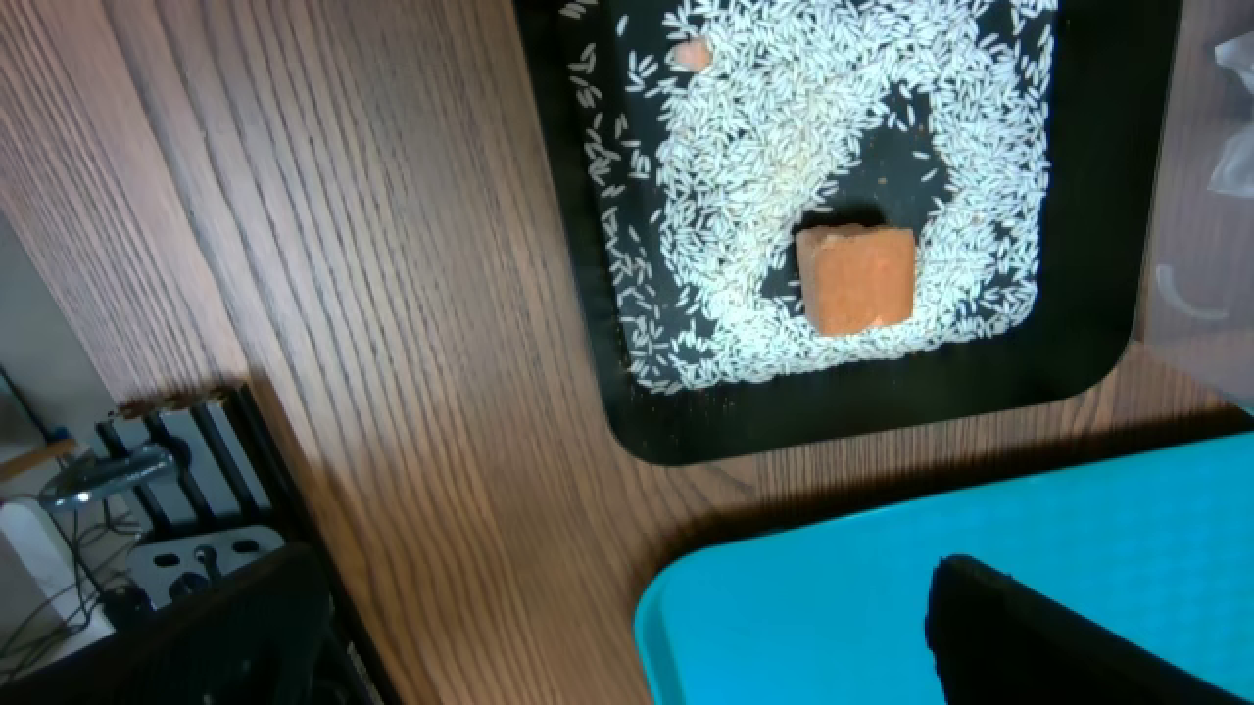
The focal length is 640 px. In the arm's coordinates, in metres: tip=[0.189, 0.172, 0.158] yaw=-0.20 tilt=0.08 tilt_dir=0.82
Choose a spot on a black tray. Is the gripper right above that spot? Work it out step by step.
Black tray: at (1025, 369)
Going straight down, the gripper lands at: (611, 281)
Offset right in the image: about 0.172 m
Offset up in the image: about -0.037 m
Image right, in the arm's axes = (cos(yaw), sin(yaw)) = (cos(-0.20), sin(-0.20)) = (0.980, -0.199)
Image up, in the arm's axes = (-sin(yaw), cos(yaw)) = (0.199, 0.980)
Move = offset right * image right + offset up * image up = 0.172 * (0.980, -0.199) + (-0.037) * (0.199, 0.980) = (0.161, -0.070) m
Goal = tip + move = (0.189, 0.172) + (0.161, -0.070) = (0.350, 0.102) m
Distance to move = sqrt(0.161^2 + (-0.070)^2) = 0.176 m
Lined up (within 0.02 m)? 0.176 >= 0.02, so no
